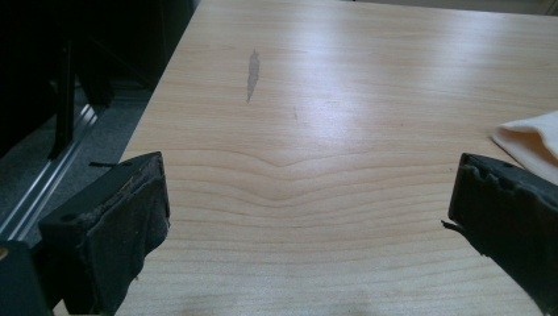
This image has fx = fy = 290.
is the pale cloth located at column 529, row 138 nearer to camera compared to the spot at column 542, row 45
Yes or no? Yes
is the spot at column 244, row 61 nearer to camera compared to the spot at column 24, row 177
Yes or no? Yes
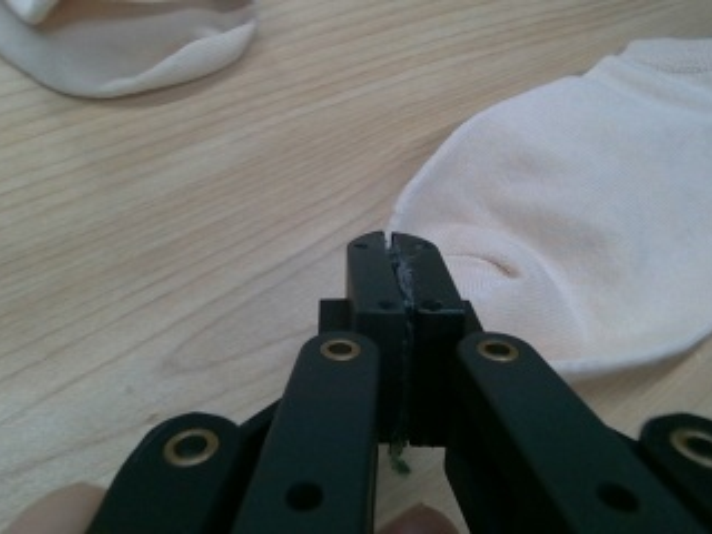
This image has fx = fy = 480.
is the spot at column 710, row 219 nearer to camera compared to the spot at column 277, row 214
Yes or no? No
is the spot at column 50, row 443 nearer to camera compared to the spot at column 488, row 225
Yes or no? Yes
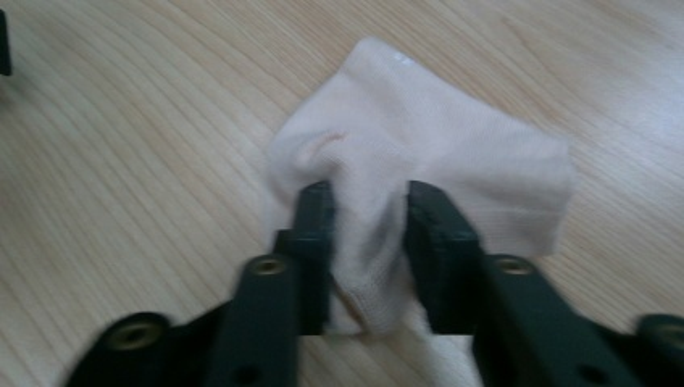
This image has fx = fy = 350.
is the spot at column 178, row 100 nearer to camera compared to the spot at column 538, row 213
Yes or no? No
